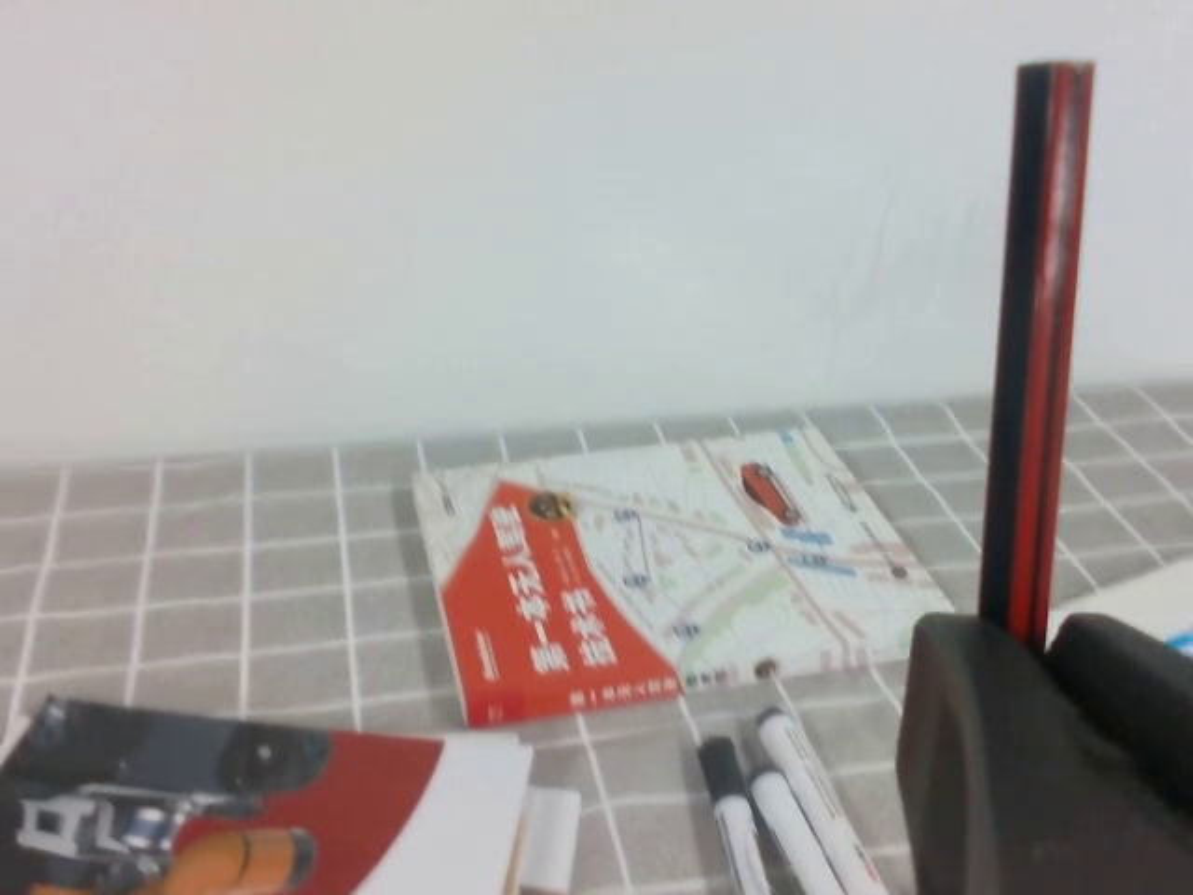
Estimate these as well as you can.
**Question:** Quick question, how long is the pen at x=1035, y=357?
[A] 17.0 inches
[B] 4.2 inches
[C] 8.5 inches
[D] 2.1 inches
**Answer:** D

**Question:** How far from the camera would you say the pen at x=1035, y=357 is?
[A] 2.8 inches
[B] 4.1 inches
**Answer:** B

